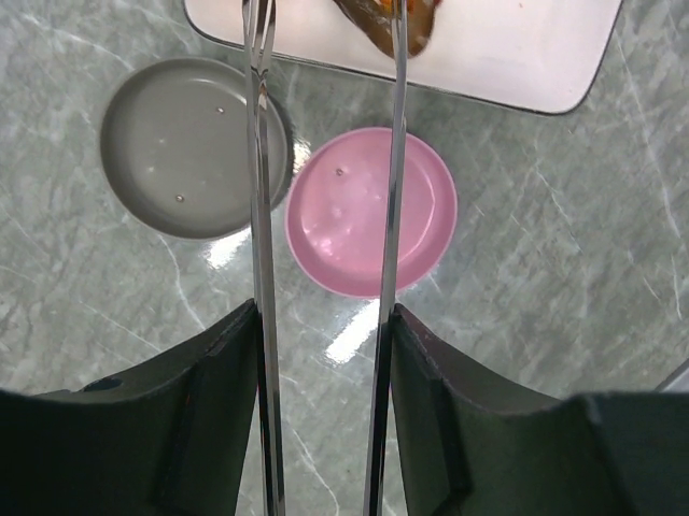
what depth is the spot at (686, 363) at
(1) 328 mm (2) 517 mm
(1)
Please report the distance between the lens and the spot at (668, 320).
(1) 180 mm (2) 320 mm
(2)
Which would the camera see as farther away: the spot at (114, 381) or the spot at (47, 129)?
(1) the spot at (47, 129) (2) the spot at (114, 381)
(1)
Compute the depth of the spot at (477, 61) in camera coordinates.
(1) 125 mm (2) 555 mm (3) 263 mm (4) 59 mm
(3)
I need the actual distance from the spot at (668, 320) to the spot at (47, 129), not the on-screen one.
(1) 232 mm (2) 473 mm
(2)
Say the depth of the spot at (85, 17).
(1) 269 mm (2) 565 mm (3) 61 mm (4) 129 mm
(1)
What is the distance between the camera and the spot at (214, 362)?
(1) 43 mm (2) 93 mm
(2)
